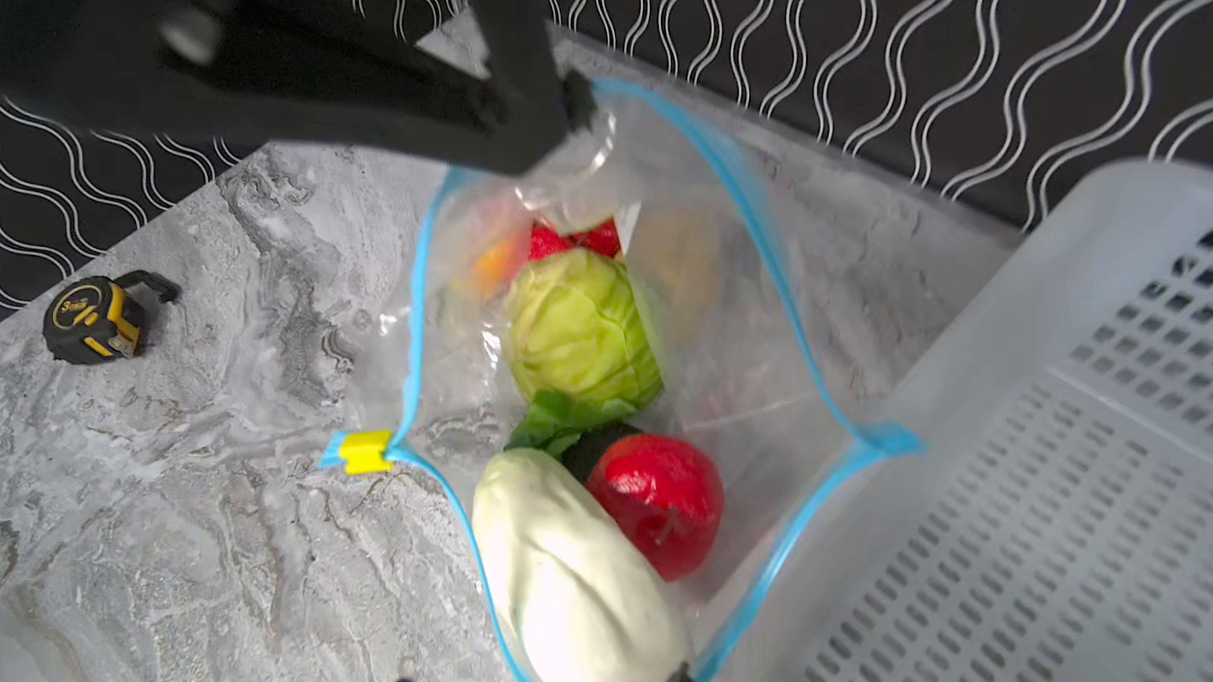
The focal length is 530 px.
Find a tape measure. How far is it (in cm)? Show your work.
Location: (93, 320)
Opposite edges: (106, 278), (118, 357)
Size in pixels = √((118 - 106)² + (357 - 278)²) = 80 px
Physical size ≈ 6.1 cm
Depth = focal length × physical size / size in pixels = 530 × 6.1 / 80 = 40.4 cm
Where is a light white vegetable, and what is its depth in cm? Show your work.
Location: (590, 614)
Opposite edges: (519, 646), (636, 549)
Size in pixels = √((636 - 519)² + (646 - 549)²) = 152 px
Physical size ≈ 4.6 cm
Depth = focal length × physical size / size in pixels = 530 × 4.6 / 152 = 16.0 cm
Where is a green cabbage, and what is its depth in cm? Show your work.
Location: (575, 340)
Opposite edges: (547, 258), (602, 423)
Size in pixels = √((602 - 547)² + (423 - 258)²) = 174 px
Physical size ≈ 8.5 cm
Depth = focal length × physical size / size in pixels = 530 × 8.5 / 174 = 25.9 cm
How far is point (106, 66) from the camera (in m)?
0.061
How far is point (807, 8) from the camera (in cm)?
40.6
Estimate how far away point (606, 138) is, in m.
0.108
